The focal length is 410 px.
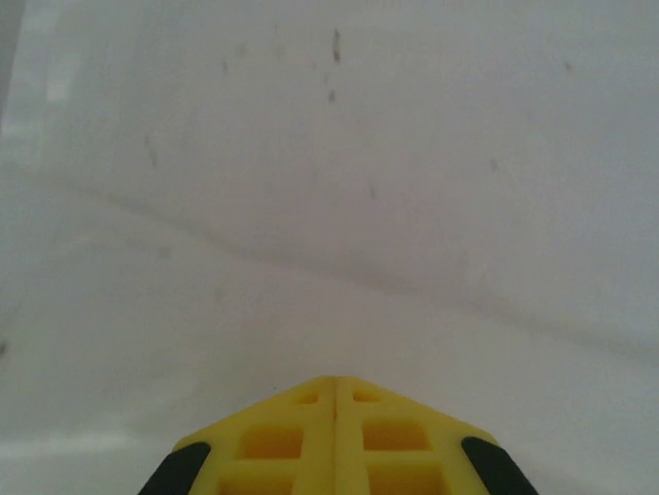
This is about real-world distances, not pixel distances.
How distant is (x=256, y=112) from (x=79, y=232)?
65 millimetres

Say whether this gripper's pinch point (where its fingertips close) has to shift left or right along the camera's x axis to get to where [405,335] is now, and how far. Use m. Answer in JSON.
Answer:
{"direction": "right", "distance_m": 0.023}

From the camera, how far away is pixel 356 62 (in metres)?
0.13

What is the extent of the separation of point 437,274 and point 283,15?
3.78 inches

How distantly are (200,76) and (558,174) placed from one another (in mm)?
122

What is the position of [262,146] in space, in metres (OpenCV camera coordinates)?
(-0.021, -0.031, 0.127)

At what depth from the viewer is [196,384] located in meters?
0.13

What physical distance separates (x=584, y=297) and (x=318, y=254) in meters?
0.09

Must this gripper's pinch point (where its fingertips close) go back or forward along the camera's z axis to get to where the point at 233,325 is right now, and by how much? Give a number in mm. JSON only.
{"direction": "forward", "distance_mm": 33}

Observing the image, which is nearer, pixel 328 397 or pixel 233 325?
pixel 328 397

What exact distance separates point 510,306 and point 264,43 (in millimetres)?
117

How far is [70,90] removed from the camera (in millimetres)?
120

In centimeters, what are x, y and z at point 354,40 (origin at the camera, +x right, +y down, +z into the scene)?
(0.8, -6.6, 12.9)

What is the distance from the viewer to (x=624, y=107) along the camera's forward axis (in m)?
0.14

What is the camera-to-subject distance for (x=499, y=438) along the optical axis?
5.35 inches

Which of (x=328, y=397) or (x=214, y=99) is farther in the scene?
(x=214, y=99)

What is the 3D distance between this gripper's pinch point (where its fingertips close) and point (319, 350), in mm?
36

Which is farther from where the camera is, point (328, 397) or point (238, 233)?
point (238, 233)

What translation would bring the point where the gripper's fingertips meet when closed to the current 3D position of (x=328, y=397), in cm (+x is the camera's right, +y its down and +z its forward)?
(-0.2, -0.5, -1.4)

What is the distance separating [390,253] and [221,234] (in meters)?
0.05

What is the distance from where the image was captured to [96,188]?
12.2 centimetres

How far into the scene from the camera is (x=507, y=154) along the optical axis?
13.5 centimetres

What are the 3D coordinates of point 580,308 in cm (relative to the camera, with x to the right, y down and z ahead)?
(8.7, 2.1, 13.9)

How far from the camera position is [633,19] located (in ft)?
0.46

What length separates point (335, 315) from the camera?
0.13 meters
